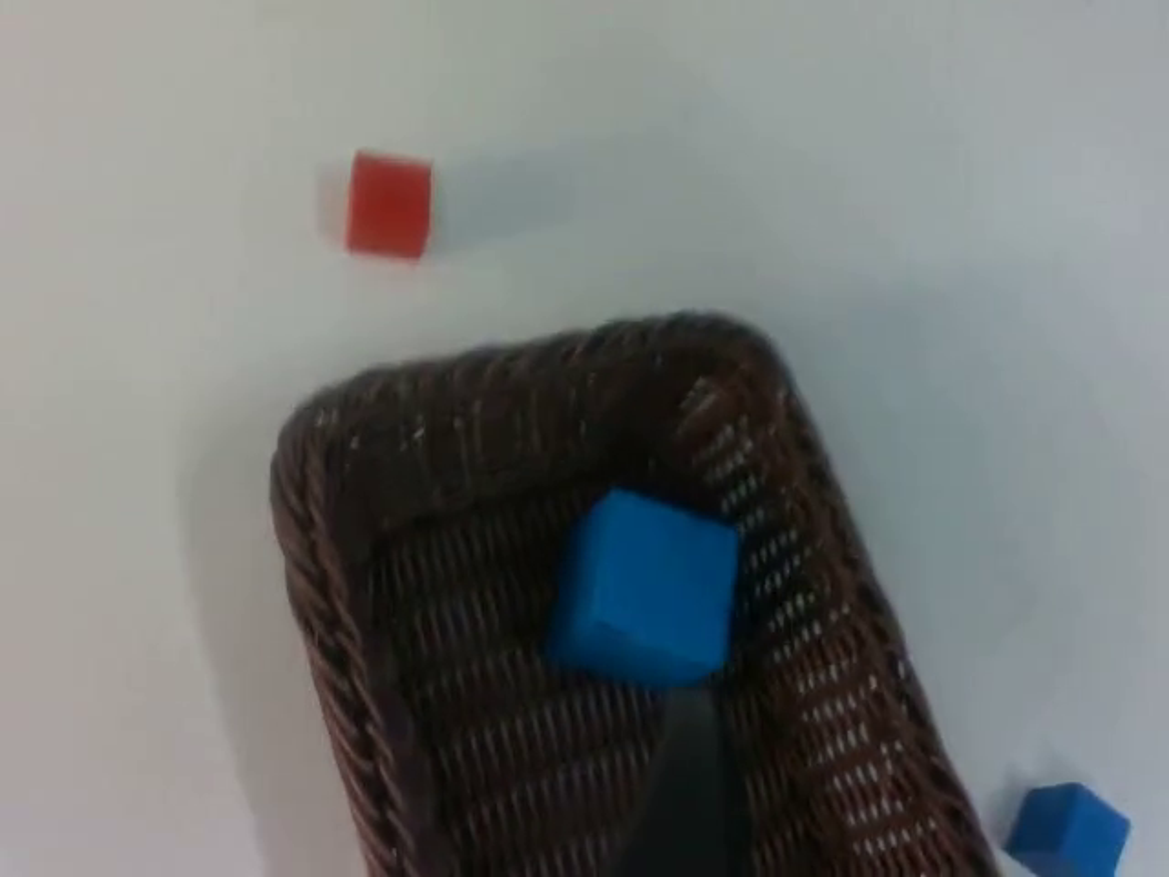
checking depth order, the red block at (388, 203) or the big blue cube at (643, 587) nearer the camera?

Going with the big blue cube.

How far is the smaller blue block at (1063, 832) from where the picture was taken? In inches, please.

The camera is 16.8 inches from the smaller blue block at (1063, 832).

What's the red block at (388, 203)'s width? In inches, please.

It's about 1.2 inches across.

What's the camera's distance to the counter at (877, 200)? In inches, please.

Estimated at 21.2 inches.

